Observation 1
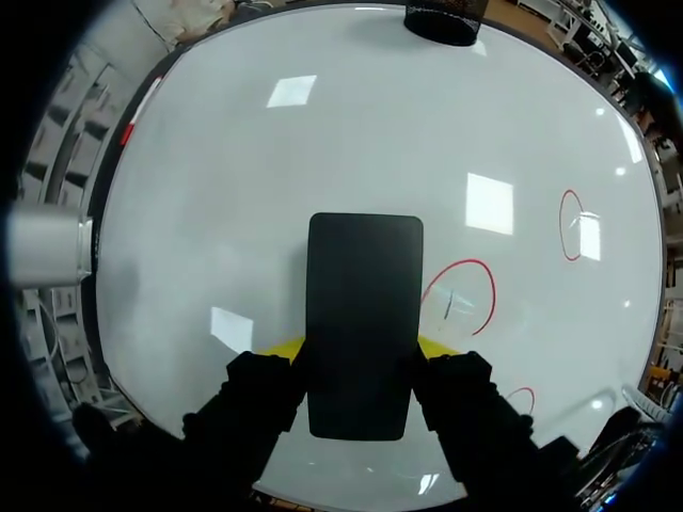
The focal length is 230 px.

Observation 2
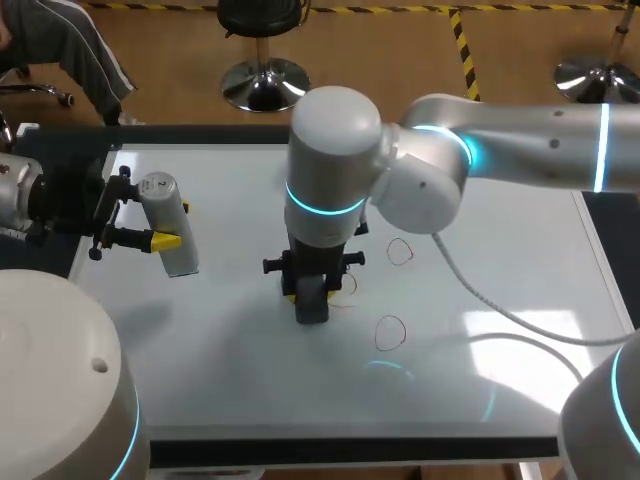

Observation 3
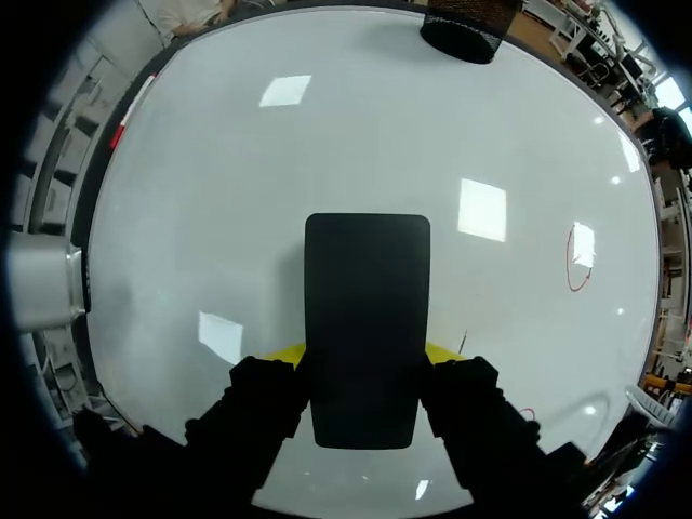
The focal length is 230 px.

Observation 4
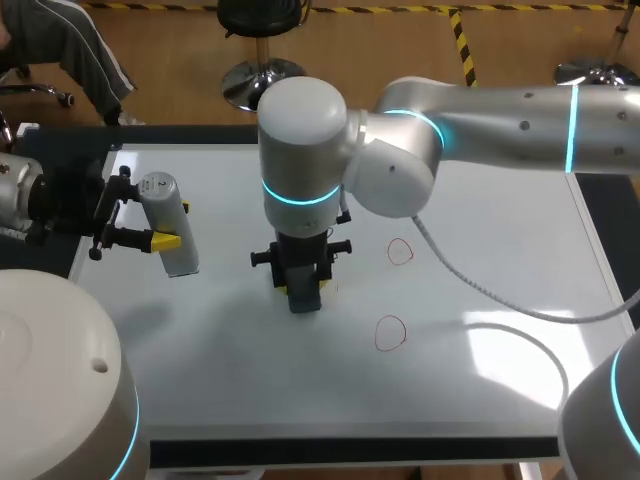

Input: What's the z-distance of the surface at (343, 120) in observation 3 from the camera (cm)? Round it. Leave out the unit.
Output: 16
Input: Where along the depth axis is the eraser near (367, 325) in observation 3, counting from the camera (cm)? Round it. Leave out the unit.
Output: 9
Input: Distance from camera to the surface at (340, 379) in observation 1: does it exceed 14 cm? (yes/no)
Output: no
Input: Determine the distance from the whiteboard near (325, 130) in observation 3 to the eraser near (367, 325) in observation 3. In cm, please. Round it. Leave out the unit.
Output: 15
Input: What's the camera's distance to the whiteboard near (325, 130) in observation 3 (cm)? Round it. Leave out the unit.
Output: 16
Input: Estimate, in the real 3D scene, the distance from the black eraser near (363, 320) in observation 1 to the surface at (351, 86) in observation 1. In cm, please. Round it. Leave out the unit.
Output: 16
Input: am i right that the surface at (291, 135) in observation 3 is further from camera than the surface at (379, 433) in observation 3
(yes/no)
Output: yes
